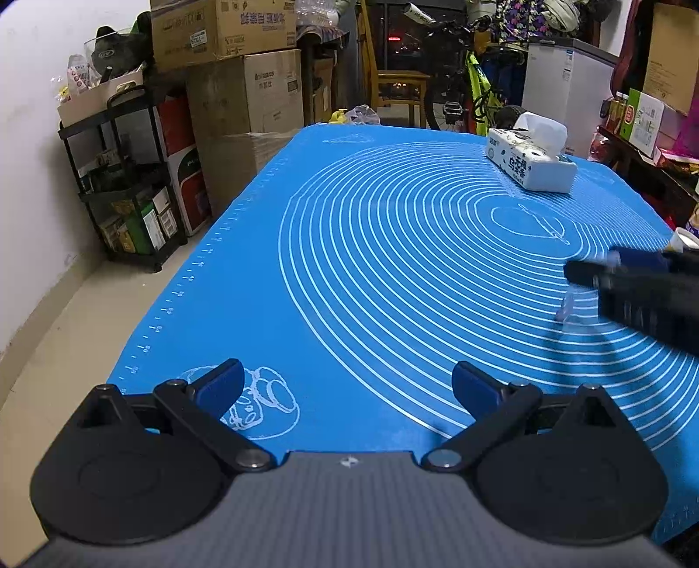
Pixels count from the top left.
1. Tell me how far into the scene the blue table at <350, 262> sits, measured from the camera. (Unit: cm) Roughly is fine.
28cm
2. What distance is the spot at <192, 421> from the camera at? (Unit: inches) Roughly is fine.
3in
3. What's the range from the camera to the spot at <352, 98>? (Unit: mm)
1996mm
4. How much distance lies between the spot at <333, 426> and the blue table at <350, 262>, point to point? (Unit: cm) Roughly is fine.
14cm
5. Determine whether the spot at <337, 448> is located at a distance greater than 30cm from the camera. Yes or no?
no
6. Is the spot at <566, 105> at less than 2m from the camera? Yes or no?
yes
